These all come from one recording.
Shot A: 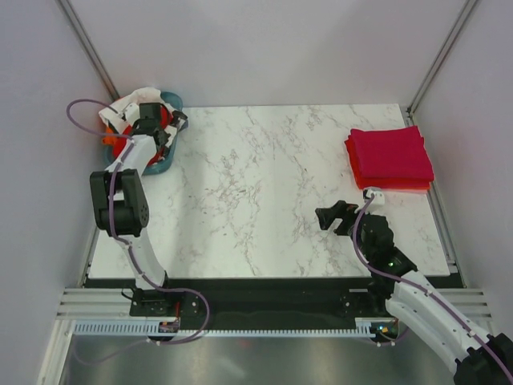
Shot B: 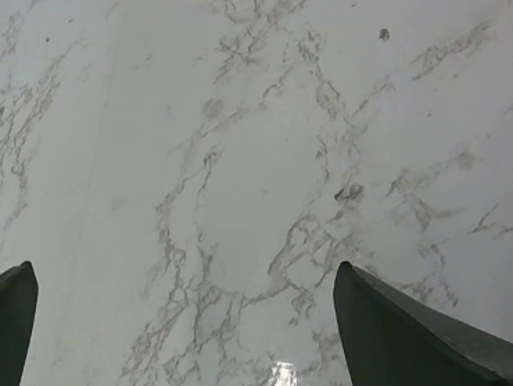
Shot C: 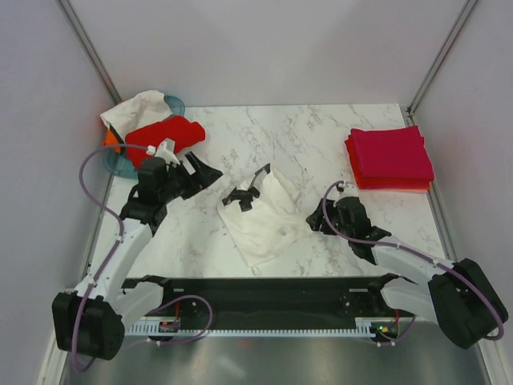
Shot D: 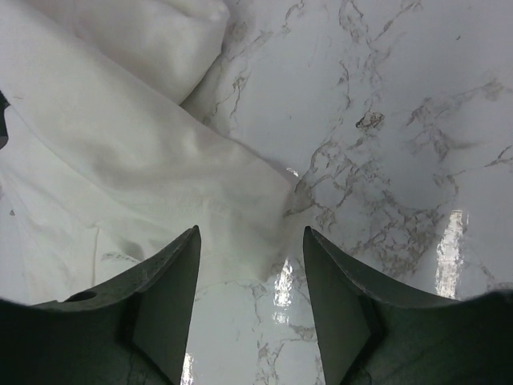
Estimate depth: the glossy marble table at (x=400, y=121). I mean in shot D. roughly 14.8 centimeters
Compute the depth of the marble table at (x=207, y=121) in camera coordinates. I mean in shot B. roughly 30.4 centimeters
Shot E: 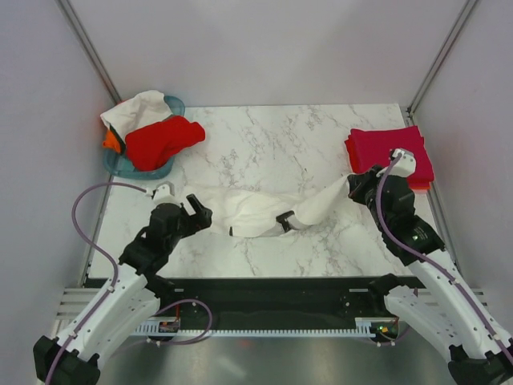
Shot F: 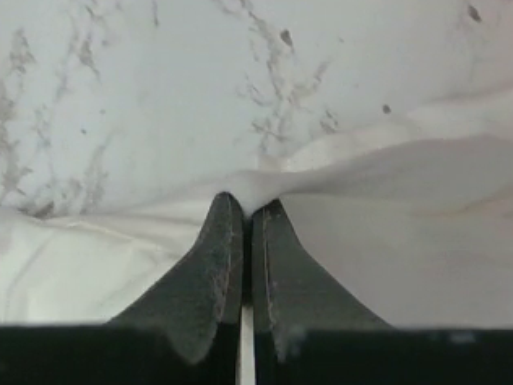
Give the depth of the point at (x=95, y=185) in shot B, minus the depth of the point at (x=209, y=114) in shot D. 12.7 centimeters
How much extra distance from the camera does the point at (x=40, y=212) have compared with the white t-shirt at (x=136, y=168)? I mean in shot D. roughly 11.5 centimeters
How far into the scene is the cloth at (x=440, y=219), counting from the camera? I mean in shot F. roughly 28.8 centimeters
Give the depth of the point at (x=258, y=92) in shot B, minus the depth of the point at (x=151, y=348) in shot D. 21.8 centimeters
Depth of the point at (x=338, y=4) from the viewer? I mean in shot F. roughly 43.0 centimeters
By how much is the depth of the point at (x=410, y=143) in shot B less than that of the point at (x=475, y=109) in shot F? 11.0 centimeters
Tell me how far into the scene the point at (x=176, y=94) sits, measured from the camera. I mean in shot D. roughly 19.5 centimeters
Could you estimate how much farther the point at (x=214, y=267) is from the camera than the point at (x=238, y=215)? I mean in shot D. roughly 3.2 centimeters
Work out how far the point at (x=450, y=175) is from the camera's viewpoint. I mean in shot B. roughly 24.1 centimeters
